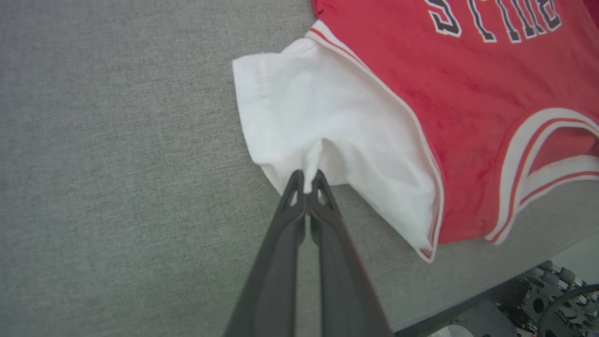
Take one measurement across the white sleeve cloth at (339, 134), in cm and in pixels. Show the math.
True size ~ 12.4 cm
Opposite edges: (236, 91), (432, 174)
Apparent size = sqrt((432 - 236)**2 + (174 - 91)**2) = 213 px
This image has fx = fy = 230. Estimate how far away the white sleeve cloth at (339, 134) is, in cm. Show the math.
Depth = focal length * true size / apparent size = 230 * 12.4 / 213 = 13.4 cm
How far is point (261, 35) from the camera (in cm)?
13.8
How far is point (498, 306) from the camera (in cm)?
35.2
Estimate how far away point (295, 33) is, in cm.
14.2
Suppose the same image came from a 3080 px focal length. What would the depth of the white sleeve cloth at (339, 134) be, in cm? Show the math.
Depth = focal length * true size / apparent size = 3080 * 12.4 / 213 = 179.3 cm
